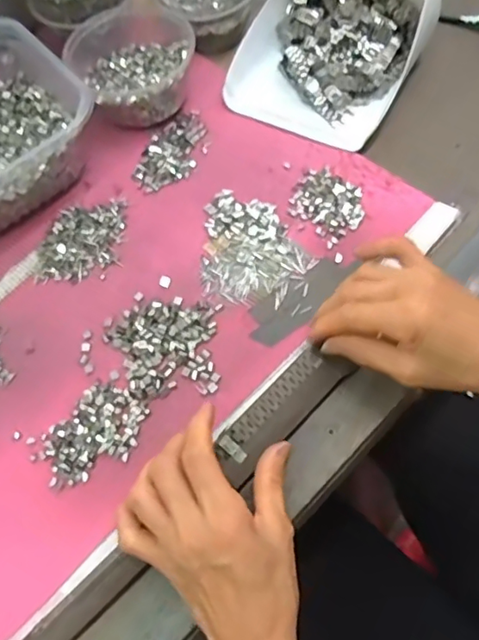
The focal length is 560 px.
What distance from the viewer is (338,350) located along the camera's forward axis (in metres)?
0.38

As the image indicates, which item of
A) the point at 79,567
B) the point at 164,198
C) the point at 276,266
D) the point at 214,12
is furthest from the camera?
the point at 214,12

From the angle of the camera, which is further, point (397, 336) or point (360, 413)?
point (360, 413)

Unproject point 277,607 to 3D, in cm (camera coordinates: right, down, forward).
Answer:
(2.2, 16.1, 31.4)

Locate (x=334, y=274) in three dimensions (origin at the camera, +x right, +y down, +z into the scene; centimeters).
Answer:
(7.4, -3.5, 43.1)

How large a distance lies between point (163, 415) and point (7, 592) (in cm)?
14.7

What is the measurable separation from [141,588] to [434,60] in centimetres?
52.4

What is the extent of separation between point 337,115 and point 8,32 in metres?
0.30

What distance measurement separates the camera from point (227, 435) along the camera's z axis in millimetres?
376

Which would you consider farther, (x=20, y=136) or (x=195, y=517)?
(x=20, y=136)

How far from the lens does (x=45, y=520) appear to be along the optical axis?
1.235 ft

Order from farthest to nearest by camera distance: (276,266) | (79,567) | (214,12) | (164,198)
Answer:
(214,12) → (164,198) → (276,266) → (79,567)

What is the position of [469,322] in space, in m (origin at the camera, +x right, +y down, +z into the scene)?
(0.137, 0.001, 0.332)

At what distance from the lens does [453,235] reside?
1.477 ft

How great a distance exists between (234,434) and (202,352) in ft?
0.23

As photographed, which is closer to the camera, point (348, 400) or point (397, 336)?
point (397, 336)

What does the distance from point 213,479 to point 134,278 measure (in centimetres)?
19.0

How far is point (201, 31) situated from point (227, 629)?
1.687ft

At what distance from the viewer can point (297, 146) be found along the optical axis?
0.50m

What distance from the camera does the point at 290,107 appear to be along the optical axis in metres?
0.52

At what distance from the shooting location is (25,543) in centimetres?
37.2

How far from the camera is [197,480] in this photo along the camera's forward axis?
0.33 metres

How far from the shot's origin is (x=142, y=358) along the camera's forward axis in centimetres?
41.5
